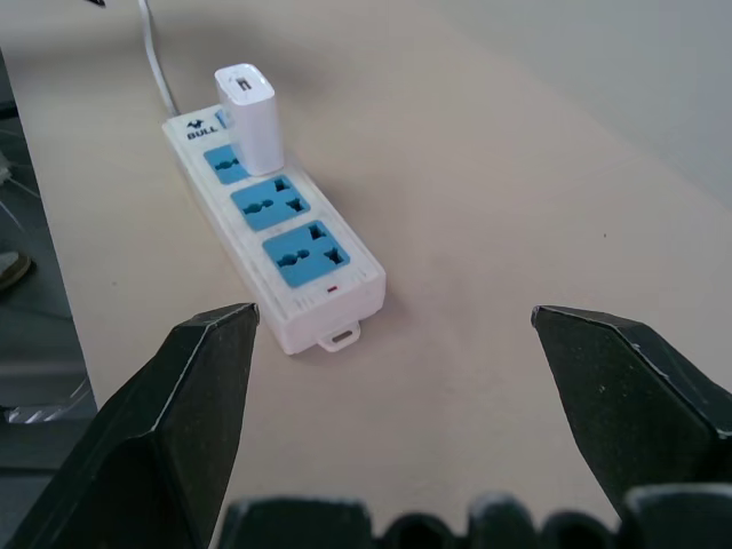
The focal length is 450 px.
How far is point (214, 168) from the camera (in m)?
0.26
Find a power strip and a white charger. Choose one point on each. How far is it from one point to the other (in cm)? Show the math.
Power strip: at (313, 277), depth: about 21.3 cm
White charger: at (245, 90), depth: about 22.7 cm
Offset in the image plane: about 10.1 cm
Depth offset = 22.7 - 21.3 = 1.4 cm
Total distance = sqrt(offset in the image plane^2 + depth offset^2) = sqrt(10.1^2 + 1.4^2) = 10.2 cm
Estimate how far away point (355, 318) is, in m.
0.23
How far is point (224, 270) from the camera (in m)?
0.26
